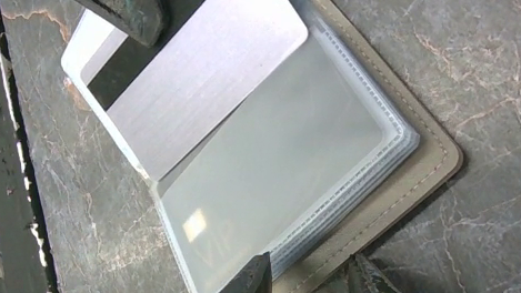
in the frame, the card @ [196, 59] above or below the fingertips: above
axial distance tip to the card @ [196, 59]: 6.7 cm
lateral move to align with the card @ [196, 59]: 4.0 cm to the left
